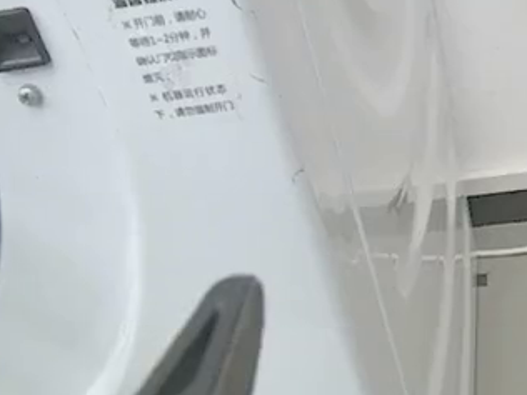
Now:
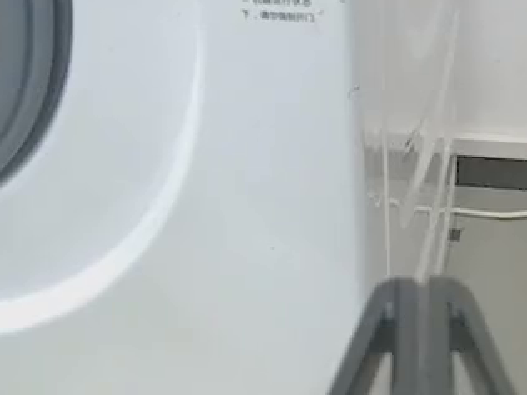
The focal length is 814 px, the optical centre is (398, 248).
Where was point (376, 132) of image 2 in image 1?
[342, 196]
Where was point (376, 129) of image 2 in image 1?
[342, 192]
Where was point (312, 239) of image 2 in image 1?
[293, 340]
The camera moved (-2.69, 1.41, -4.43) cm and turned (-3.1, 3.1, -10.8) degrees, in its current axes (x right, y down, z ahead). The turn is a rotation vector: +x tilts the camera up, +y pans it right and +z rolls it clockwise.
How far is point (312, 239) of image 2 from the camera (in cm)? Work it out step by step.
Match in image 1: (293, 340)
Lens distortion: small
Without the rotation = (293, 340) rotated by (3.1, -3.1, 10.8) degrees = (237, 271)
Shift in x = 237 − 312 = -75 px
Pixels from centre = 237 − 398 = -161 px
Depth = (focal length × move right − pixels from centre × move ahead) / shift = (814 × (-2.69) − (-161) × (-4.43)) / (-75) = (-2189.66 − 713.23) / (-75) = -2902.89 / (-75) = 38.7 cm
